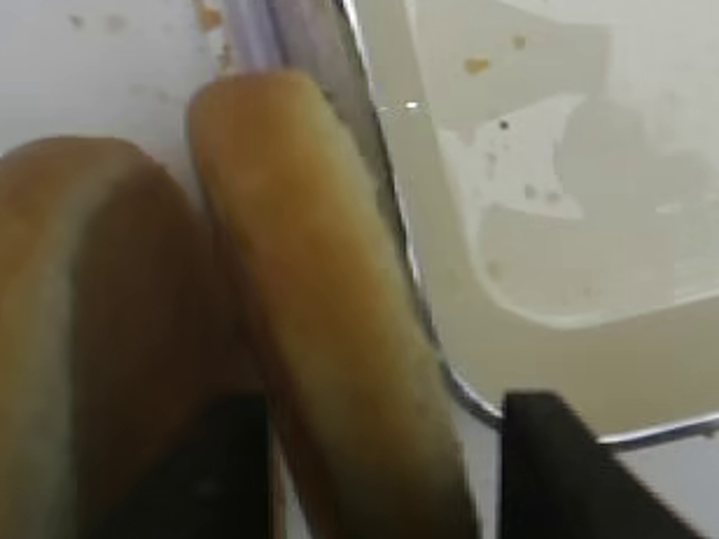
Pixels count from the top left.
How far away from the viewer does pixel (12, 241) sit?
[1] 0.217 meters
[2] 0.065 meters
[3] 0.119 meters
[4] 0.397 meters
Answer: 3
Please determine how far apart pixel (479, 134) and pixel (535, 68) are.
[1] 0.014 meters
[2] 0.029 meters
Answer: 1
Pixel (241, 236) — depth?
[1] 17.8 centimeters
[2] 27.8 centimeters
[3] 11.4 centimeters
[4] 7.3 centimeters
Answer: 3
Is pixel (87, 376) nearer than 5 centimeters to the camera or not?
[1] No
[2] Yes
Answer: 1
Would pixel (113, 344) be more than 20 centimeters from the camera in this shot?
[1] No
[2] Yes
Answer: 1
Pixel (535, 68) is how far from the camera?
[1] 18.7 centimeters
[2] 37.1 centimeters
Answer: 1
